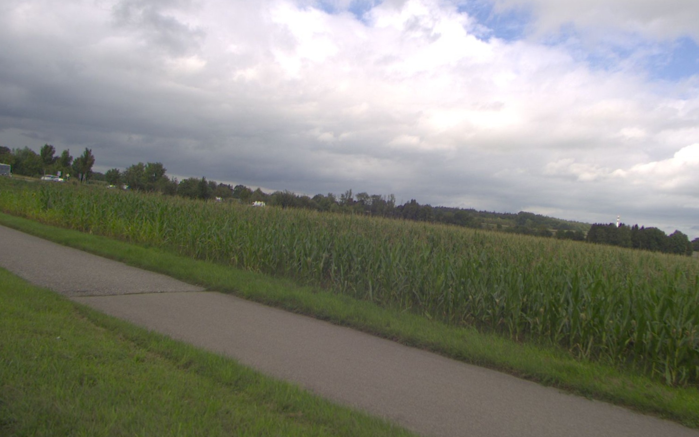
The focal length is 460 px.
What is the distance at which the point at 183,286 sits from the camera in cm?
1002

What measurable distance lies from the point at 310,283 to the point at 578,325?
19.0 feet

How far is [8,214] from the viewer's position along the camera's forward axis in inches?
819

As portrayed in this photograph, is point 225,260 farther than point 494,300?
Yes

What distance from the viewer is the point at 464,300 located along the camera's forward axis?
8.77 metres

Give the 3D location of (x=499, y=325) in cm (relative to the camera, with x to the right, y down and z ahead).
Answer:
(324, 221, 969)

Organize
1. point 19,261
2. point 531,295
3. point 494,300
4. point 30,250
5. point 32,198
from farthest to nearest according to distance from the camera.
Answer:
point 32,198 > point 30,250 > point 19,261 > point 531,295 > point 494,300

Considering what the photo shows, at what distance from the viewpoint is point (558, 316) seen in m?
9.01

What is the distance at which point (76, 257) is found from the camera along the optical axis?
12216 millimetres

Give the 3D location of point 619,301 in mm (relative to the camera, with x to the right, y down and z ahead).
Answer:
(5208, 1540, 8538)

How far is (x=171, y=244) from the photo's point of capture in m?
15.4

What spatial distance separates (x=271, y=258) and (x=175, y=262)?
241 cm

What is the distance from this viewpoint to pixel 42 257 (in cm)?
1153

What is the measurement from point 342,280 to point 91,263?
20.1ft

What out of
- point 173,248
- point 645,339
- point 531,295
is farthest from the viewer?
point 173,248

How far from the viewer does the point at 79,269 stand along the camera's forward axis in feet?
34.5

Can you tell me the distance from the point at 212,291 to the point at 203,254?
4.54 metres

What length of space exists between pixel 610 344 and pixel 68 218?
18199 millimetres

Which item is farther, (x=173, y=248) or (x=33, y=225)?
(x=33, y=225)

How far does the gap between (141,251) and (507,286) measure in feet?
31.8

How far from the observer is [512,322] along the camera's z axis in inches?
338

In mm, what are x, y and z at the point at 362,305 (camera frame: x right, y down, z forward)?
(280, 1664, 9093)

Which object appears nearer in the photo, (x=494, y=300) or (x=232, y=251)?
(x=494, y=300)
